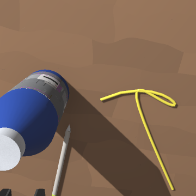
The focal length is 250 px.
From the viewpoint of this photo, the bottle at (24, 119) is 212 millimetres away.
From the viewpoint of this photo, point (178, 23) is 327 millimetres away.
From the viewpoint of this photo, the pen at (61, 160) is 375 millimetres away.
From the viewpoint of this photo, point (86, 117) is 364 millimetres away.
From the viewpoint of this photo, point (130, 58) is 340 millimetres away.
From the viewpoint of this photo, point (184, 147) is 376 millimetres away.
